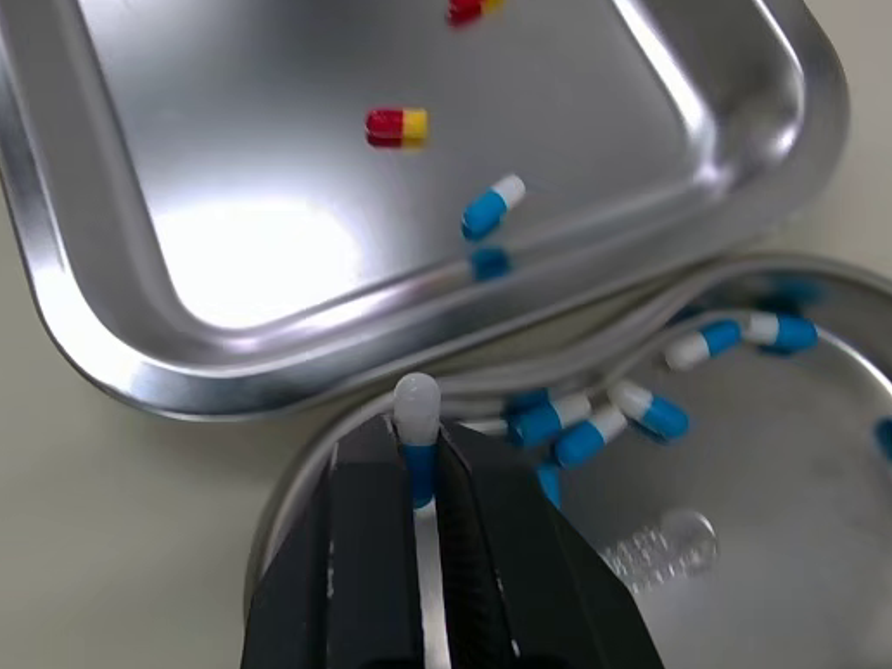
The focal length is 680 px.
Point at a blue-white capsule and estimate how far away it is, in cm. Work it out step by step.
Location: (486, 213)
Endpoints: (463, 235), (519, 179)
Apparent size = √((519 − 463)² + (235 − 179)²) = 79 px
Real size ≈ 2.1 cm
Depth = focal length × real size / apparent size = 680 × 2.1 / 79 = 18.1 cm
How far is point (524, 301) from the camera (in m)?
0.155
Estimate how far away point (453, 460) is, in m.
0.086
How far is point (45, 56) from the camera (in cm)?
19.0
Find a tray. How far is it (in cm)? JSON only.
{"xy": [232, 258], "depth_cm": 18.5}
